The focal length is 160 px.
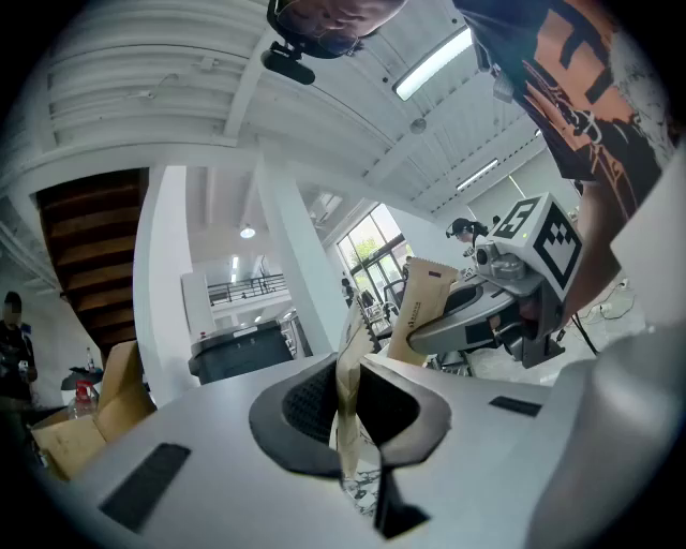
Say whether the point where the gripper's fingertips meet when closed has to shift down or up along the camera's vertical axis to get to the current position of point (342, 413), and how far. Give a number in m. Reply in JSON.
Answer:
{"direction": "down", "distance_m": 0.036}

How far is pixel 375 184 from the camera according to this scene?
7.421ft

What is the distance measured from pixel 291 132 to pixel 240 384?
1.954m

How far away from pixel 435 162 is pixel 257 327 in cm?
360.3

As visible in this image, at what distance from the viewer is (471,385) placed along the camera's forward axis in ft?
0.167

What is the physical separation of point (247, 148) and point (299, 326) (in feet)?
4.991

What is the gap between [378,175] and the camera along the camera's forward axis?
2122mm

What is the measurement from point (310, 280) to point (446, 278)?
74.8cm

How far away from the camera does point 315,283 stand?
2.786 feet

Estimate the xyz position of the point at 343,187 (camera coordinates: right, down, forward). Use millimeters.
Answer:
(9, -1137, 1979)

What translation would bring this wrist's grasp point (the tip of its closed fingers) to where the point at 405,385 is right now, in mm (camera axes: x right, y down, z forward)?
(21, -2, -47)

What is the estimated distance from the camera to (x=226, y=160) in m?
0.968

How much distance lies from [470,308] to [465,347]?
0.037m

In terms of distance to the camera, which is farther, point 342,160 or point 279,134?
point 342,160

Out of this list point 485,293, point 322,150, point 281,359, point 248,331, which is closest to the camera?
point 485,293

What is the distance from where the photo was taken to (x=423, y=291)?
14.4 centimetres

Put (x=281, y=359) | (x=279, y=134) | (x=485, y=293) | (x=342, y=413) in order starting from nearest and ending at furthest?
(x=342, y=413), (x=485, y=293), (x=281, y=359), (x=279, y=134)

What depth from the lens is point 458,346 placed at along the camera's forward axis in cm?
12.2

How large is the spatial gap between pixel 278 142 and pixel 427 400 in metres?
1.871

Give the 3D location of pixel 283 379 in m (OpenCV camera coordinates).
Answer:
(-0.029, 0.052, 0.069)

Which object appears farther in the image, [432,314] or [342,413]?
[432,314]

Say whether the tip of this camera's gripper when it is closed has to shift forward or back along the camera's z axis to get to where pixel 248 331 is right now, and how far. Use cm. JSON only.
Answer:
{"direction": "forward", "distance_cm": 61.4}

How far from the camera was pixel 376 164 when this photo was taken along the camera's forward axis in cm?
209.6

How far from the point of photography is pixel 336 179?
1.805 metres

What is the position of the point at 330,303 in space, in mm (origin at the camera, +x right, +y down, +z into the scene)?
(-65, 163, 849)

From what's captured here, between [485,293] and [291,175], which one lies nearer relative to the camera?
[485,293]

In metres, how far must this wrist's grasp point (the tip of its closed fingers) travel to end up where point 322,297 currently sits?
0.738
